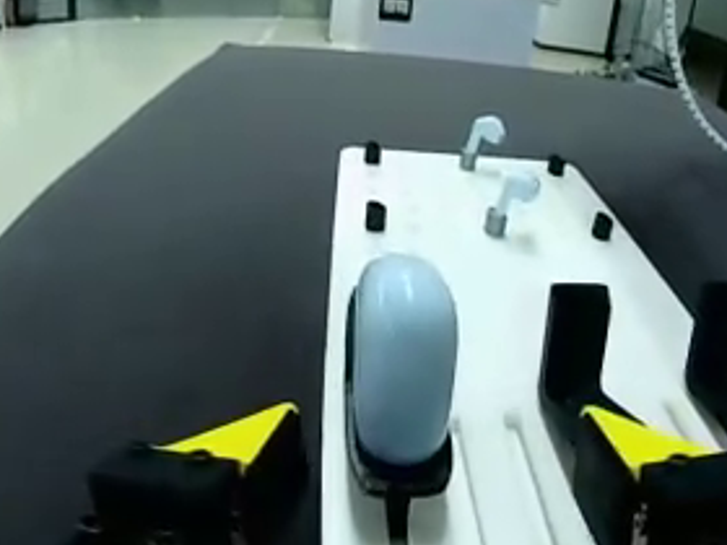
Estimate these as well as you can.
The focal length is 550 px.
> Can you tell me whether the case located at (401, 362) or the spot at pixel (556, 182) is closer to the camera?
the case located at (401, 362)
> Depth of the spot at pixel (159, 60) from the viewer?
about 3.218 m
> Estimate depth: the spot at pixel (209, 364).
about 0.194 m
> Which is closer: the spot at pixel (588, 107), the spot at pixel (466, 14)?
the spot at pixel (588, 107)
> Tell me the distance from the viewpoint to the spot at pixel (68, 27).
about 4.215 m
